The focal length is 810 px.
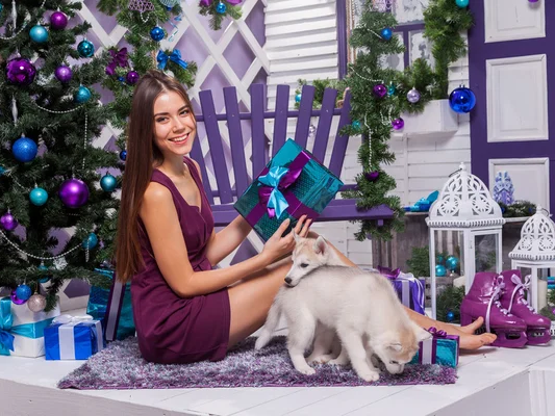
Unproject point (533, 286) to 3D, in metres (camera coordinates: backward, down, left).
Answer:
(-2.87, 0.28, -0.91)

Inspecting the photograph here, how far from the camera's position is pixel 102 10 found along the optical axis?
12.2 feet

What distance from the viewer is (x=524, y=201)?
159 inches

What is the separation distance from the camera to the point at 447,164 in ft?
15.3

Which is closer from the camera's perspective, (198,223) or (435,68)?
(198,223)

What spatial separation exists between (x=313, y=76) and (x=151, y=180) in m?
2.83

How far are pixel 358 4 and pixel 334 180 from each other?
2534 mm

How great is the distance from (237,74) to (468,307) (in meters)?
2.75

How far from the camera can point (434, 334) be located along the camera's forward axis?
7.75 ft

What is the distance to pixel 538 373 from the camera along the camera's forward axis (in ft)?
7.83

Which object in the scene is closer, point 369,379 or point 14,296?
point 369,379

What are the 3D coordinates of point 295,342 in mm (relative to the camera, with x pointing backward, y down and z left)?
(-2264, 379, -50)

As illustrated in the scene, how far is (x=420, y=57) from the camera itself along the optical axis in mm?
4714

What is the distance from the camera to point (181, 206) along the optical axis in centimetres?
242

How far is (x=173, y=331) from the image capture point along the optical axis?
2.38 m

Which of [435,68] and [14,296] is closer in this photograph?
[14,296]

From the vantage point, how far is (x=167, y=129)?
2.43 metres

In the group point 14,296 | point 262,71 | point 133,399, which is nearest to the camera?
point 133,399

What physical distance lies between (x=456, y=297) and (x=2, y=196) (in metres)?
1.69

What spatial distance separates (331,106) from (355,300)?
4.86ft

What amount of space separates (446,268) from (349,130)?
697mm

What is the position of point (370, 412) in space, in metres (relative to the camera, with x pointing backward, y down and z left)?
(-1.95, 0.49, -0.22)

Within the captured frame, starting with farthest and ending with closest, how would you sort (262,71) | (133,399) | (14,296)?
(262,71) > (14,296) > (133,399)
